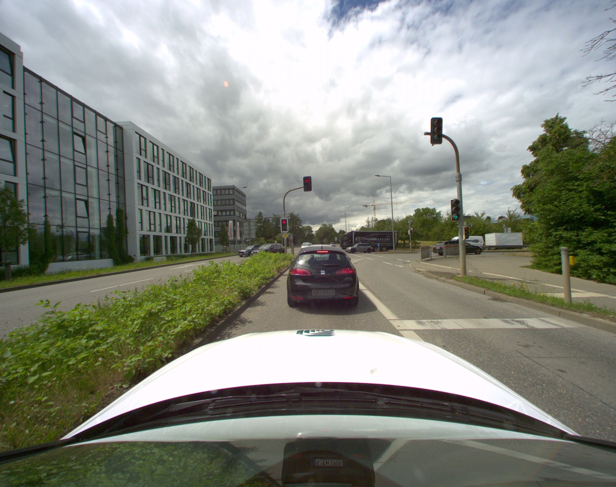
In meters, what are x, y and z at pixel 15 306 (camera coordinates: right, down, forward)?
(-8.12, 1.74, 6.30)

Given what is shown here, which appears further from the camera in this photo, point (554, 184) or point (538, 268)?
point (538, 268)

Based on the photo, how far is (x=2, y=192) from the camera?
14341 mm

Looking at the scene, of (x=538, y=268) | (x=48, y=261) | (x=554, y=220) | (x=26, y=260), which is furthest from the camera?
(x=48, y=261)

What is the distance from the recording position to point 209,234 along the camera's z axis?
53.8 meters

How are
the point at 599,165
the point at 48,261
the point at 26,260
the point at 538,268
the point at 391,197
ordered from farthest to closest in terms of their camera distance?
the point at 391,197, the point at 48,261, the point at 26,260, the point at 538,268, the point at 599,165

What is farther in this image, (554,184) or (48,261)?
(48,261)

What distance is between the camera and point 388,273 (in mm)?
11144

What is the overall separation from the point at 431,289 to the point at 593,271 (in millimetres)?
6461

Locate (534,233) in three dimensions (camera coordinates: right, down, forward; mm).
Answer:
(11227, -412, 11631)

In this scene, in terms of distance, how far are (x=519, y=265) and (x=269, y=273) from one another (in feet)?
46.3

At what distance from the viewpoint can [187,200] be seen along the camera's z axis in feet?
146

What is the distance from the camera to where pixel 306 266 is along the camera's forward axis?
17.4ft

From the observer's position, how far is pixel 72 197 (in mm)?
24219

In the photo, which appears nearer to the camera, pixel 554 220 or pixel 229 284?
pixel 229 284

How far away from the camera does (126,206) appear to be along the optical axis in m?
30.9

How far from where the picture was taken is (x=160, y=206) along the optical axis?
36.3 meters

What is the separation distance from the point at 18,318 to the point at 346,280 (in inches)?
295

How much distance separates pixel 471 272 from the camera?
10.9 meters

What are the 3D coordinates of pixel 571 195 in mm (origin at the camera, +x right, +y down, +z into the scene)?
(10382, -1840, 9222)

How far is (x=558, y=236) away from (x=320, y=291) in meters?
11.7

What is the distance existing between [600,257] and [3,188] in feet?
100.0

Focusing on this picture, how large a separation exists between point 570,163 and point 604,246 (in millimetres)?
3591
